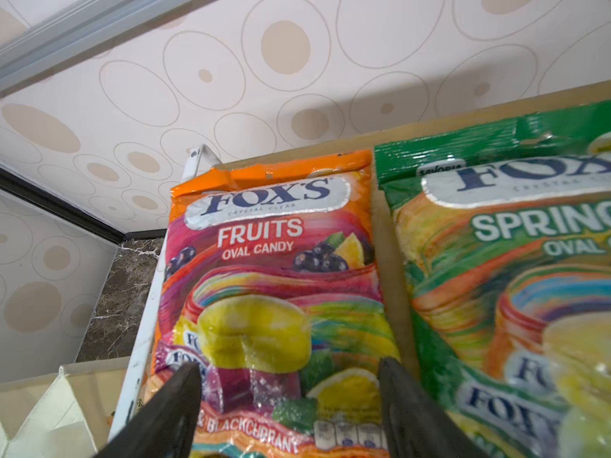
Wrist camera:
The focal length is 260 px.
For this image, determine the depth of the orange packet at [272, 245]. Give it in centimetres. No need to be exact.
12 cm
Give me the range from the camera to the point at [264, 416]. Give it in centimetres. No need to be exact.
10 cm
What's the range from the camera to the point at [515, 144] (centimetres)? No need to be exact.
13 cm
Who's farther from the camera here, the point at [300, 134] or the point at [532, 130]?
The point at [300, 134]
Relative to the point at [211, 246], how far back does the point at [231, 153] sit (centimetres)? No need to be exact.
32 cm
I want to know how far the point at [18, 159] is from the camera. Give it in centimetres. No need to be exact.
48 cm
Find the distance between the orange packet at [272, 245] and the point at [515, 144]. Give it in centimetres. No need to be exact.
12 cm
